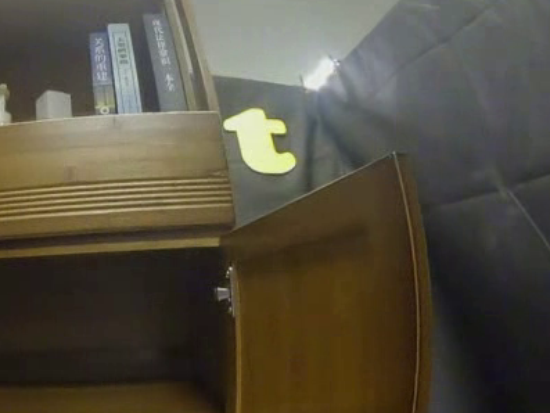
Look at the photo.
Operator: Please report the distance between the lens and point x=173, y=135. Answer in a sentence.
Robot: I'd say 19.1 inches.
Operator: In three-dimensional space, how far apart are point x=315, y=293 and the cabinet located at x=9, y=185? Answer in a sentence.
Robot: They're about 13.0 inches apart.
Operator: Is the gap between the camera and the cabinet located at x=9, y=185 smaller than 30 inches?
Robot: Yep.
